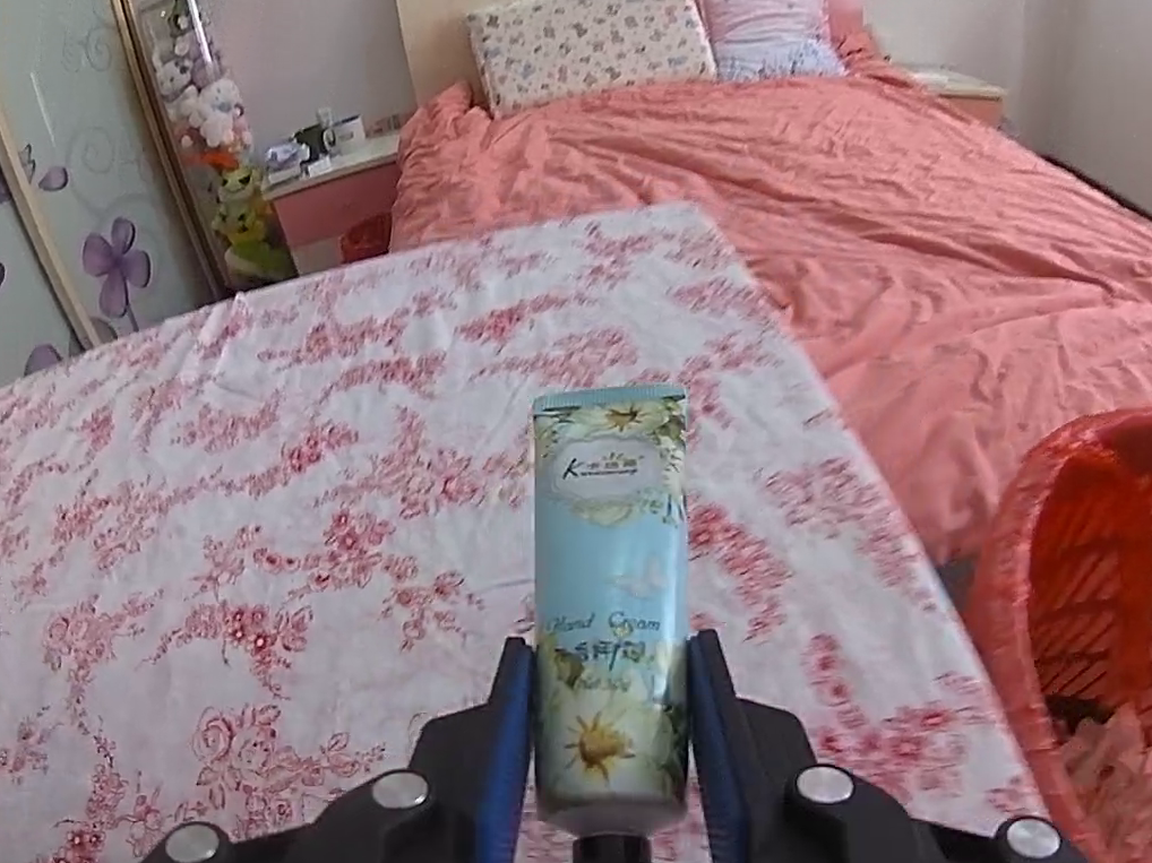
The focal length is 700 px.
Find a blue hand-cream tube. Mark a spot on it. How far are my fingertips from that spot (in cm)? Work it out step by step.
Where the fingertips would meet: pixel (618, 684), depth ≈ 12.9 cm
Blue hand-cream tube: pixel (611, 614), depth ≈ 11.6 cm
Forward = object depth − fingertip depth = 11.6 − 12.9 = -1.3 cm
Right of the fingertips ≈ -0.1 cm
Down from the fingertips ≈ -1.6 cm
Distance = √(forward² + right² + down²) = √((-1.3)² + (-0.1)² + (-1.6)²) = 2.1 cm
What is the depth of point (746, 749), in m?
0.09
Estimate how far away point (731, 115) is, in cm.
151.3
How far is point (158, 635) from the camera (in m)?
0.22
